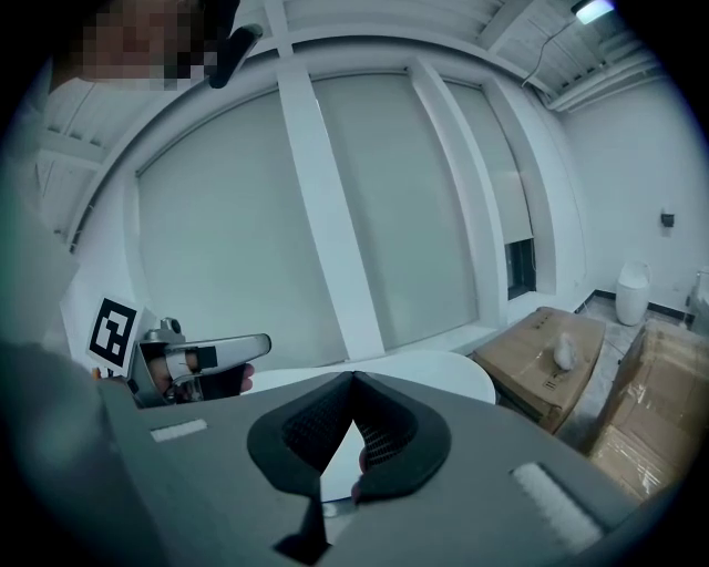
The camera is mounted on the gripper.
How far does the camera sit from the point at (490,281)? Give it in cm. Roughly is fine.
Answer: 101 centimetres
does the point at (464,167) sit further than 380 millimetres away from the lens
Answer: yes
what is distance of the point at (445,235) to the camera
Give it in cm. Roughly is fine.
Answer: 106 centimetres
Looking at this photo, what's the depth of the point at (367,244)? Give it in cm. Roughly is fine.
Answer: 102 centimetres
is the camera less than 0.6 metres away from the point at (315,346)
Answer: no
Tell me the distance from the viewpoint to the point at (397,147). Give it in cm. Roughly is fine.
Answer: 93 centimetres
